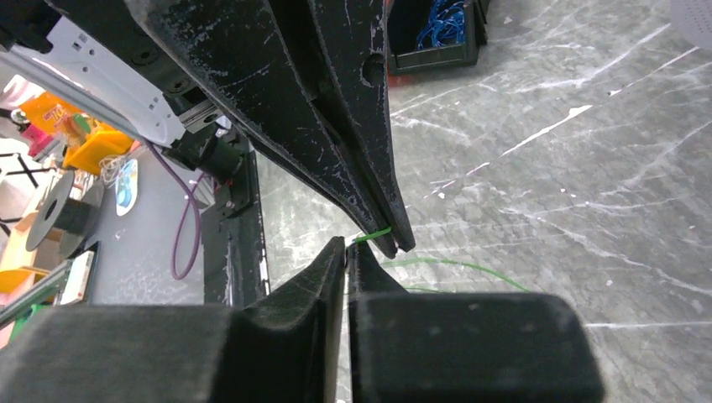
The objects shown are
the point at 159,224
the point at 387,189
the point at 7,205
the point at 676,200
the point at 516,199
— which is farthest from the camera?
the point at 7,205

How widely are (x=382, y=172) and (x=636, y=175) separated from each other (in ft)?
1.031

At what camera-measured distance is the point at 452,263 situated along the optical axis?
374mm

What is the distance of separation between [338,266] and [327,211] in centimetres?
37.5

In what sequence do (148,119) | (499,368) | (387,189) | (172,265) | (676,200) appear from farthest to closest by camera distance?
(172,265), (148,119), (676,200), (387,189), (499,368)

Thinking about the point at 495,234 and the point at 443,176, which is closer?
the point at 495,234

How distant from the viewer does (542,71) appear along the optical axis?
417 mm

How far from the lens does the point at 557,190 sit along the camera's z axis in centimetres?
35.3

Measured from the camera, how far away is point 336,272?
4.50 inches

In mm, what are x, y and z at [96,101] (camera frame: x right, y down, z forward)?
(-556, -206, 752)

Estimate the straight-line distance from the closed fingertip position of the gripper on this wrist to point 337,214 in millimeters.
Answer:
332

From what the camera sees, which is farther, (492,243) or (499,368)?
(492,243)

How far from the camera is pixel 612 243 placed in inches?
12.19

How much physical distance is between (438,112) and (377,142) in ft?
1.244

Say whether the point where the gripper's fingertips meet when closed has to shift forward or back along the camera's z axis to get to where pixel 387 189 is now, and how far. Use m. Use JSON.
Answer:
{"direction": "back", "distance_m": 0.026}

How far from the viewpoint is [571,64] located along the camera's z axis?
0.402 meters

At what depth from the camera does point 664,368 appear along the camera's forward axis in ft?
0.856

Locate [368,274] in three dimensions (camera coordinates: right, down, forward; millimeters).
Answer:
(2, 21, 100)

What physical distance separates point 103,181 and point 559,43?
39.84 inches

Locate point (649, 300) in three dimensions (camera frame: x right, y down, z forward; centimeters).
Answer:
(22.4, 7.8, 28.1)

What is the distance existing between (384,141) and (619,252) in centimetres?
29.1

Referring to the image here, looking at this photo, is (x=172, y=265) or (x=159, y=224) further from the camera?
(x=159, y=224)

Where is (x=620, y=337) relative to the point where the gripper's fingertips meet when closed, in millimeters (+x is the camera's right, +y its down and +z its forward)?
(207, 88, 132)

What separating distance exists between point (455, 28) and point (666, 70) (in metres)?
0.249

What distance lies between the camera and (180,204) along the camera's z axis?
68.1cm

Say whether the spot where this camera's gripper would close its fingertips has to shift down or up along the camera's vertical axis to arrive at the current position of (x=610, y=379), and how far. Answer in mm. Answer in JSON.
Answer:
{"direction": "down", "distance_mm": 117}

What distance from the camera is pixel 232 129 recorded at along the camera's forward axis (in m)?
0.675
